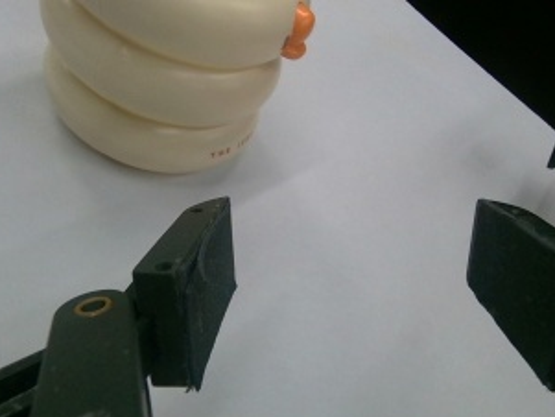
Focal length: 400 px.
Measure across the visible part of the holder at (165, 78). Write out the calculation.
True size: about 9.9 cm
Edge pixels: (48, 86), (275, 86)
Size in the image = 275 - 48 = 227 px
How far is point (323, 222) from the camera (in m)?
0.23
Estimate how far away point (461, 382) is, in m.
0.21
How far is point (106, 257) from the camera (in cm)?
16.4
